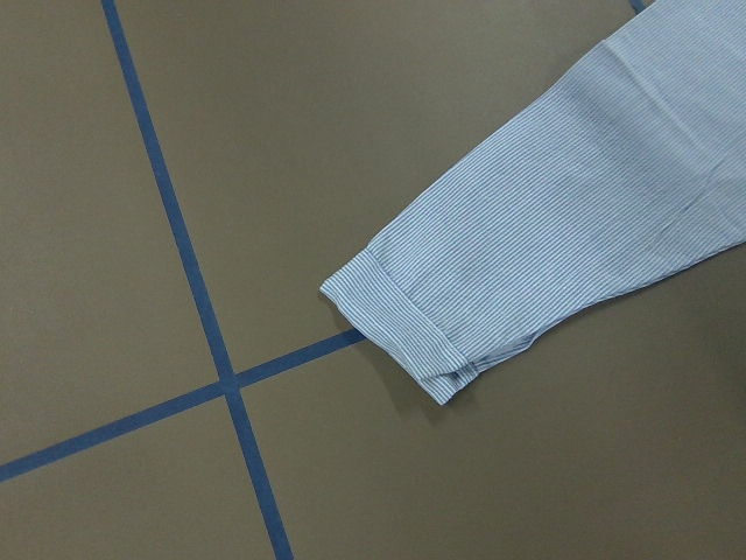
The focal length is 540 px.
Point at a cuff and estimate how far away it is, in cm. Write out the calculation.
Pixel: (364, 292)
Edges: (342, 268), (455, 391)
Apparent span = √((455 − 342)² + (391 − 268)²) = 167 px
Real span ≈ 11.1 cm
Distance from the camera = focal length × real span ÷ apparent span = 540 × 11.1 ÷ 167 = 35.9 cm
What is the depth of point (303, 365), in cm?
35.9
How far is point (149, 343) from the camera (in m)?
0.363
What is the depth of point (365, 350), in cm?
36.3
